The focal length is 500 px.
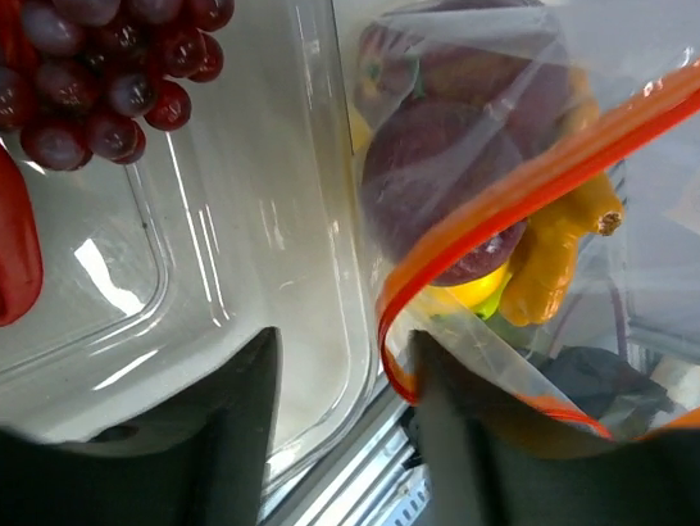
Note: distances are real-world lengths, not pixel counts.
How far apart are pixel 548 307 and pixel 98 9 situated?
211 mm

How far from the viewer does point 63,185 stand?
0.733 ft

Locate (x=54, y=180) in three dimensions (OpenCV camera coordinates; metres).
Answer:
(-0.130, -0.036, 0.221)

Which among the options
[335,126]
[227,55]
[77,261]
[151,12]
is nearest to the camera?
[151,12]

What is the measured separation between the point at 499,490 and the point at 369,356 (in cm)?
32.2

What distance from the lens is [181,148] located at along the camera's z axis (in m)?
0.25

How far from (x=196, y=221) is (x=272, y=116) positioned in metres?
0.07

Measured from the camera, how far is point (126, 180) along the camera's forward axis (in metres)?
0.24

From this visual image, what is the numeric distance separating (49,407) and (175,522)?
0.22m

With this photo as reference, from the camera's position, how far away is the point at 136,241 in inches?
9.82

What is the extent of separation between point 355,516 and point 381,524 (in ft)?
0.13

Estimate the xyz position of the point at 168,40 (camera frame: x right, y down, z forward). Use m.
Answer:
(-0.066, -0.081, 0.185)

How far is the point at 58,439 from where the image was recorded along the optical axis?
24.5cm

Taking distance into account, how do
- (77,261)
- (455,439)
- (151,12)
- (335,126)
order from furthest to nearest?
(335,126)
(77,261)
(151,12)
(455,439)

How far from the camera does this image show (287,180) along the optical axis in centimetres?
29.9

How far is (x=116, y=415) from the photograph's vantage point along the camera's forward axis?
0.862ft

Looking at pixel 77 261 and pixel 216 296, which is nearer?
pixel 77 261

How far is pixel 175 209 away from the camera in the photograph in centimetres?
25.9

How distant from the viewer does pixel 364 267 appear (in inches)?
14.04

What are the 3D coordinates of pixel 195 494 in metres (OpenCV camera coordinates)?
(-0.021, 0.032, 0.068)

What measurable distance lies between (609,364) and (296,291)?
0.808 feet

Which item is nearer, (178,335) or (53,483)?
(53,483)

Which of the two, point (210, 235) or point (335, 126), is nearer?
point (210, 235)
